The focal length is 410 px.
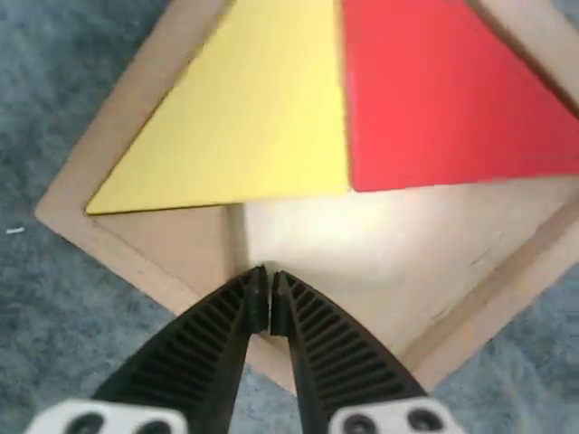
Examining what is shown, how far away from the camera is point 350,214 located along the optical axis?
117 millimetres

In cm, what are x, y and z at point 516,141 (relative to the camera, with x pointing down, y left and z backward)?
(-2.0, -5.6, -10.5)

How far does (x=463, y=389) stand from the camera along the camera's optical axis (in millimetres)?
137

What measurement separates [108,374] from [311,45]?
0.119 m

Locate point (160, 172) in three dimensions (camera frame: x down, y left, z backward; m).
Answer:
(-0.012, 0.036, -0.107)

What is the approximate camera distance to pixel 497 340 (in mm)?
132

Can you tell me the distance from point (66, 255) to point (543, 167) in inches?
5.32

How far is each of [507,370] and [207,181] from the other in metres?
0.114

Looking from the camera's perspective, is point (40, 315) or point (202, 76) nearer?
point (202, 76)

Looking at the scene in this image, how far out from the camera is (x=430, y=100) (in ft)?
0.336

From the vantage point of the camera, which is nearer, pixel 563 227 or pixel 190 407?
pixel 190 407

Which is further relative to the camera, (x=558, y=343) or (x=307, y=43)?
(x=558, y=343)

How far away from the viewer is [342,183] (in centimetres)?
11.0

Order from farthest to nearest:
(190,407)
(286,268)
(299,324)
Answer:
1. (286,268)
2. (299,324)
3. (190,407)

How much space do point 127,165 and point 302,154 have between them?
4.6cm

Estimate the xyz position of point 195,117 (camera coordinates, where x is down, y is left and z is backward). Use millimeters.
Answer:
(-26, 26, -104)

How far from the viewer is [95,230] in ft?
0.361

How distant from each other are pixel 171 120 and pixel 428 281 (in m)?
0.086

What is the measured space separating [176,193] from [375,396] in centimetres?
7.0

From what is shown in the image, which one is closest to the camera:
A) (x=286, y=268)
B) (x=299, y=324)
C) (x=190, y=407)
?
(x=190, y=407)

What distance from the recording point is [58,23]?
10.3cm

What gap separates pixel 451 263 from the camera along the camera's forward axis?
0.122 meters

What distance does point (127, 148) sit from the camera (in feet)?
0.344
